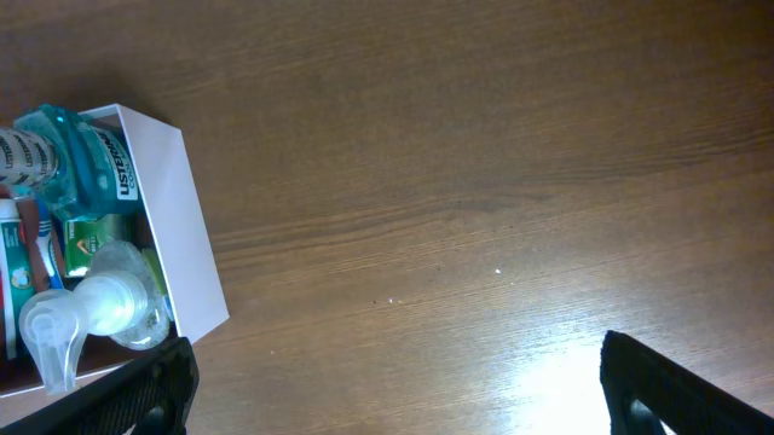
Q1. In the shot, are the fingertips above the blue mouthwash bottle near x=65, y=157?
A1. No.

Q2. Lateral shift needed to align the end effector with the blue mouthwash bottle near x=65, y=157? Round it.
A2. Roughly 20cm left for the blue mouthwash bottle near x=65, y=157.

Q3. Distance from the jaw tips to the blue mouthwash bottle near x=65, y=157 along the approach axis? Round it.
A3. Estimated 17cm.

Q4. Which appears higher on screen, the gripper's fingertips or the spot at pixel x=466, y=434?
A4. In the image, the gripper's fingertips appear higher than the spot at pixel x=466, y=434.

